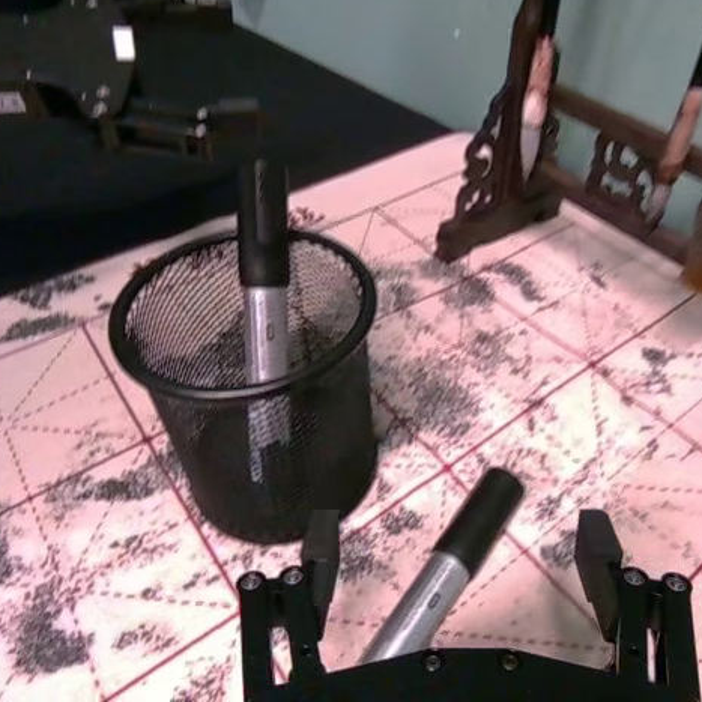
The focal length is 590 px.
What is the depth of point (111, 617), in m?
0.222
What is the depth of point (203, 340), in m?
0.256
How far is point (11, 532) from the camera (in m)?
0.245
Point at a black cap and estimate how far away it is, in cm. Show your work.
Location: (475, 528)
Edges: (464, 506), (501, 531)
Size in pixels = √((501 - 464)² + (531 - 506)²) = 45 px
Actual size ≈ 1.8 cm
Distance = focal length · actual size / size in pixels = 590 · 1.8 / 45 = 23.6 cm
